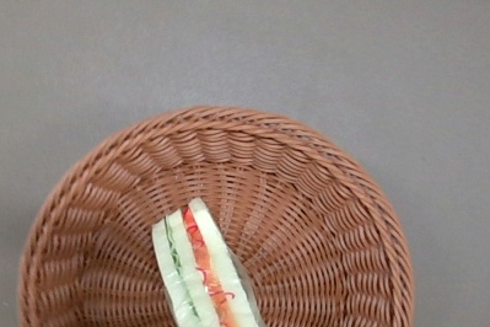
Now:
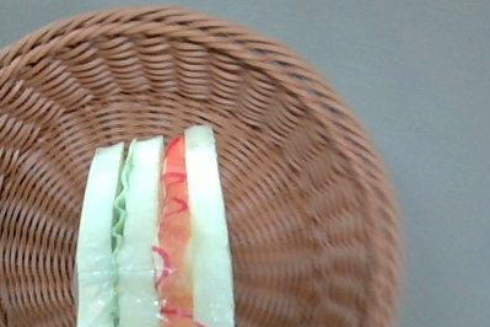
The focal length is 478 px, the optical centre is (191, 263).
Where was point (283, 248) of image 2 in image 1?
[313, 262]
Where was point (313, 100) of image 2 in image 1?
[314, 152]
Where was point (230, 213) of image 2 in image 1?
[266, 244]
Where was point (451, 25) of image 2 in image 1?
[404, 59]
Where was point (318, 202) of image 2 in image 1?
[332, 219]
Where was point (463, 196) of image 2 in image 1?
[446, 187]
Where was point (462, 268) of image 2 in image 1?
[459, 244]
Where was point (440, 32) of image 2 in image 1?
[397, 67]
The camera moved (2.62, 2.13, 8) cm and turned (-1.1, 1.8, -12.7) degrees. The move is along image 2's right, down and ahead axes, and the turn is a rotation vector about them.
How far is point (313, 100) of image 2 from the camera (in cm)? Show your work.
Match in image 1: (314, 152)
Lens distortion: small
With the camera's turn undone = (314, 152) rotated by (1.1, -1.8, 12.7) degrees = (321, 171)
Shift in y = 171 - 100 = 71 px
Pixels from centre = 171 - 263 = -92 px
Depth = (focal length * move down - pixels from centre * move ahead) / shift = (478 * 2.13 - (-92) * 8) / 71 = (1018.14 - (-736)) / 71 = 1754.14 / 71 = 24.7 cm
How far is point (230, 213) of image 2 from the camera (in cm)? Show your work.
Match in image 1: (266, 244)
Lens distortion: small
With the camera's turn undone = (266, 244) rotated by (1.1, -1.8, 12.7) degrees = (254, 250)
Shift in y = 250 - 213 = 37 px
Pixels from centre = 250 - 263 = -13 px
Depth = (focal length * move down - pixels from centre * move ahead) / shift = (478 * 2.13 - (-13) * 8) / 37 = (1018.14 - (-104)) / 37 = 1122.14 / 37 = 30.3 cm
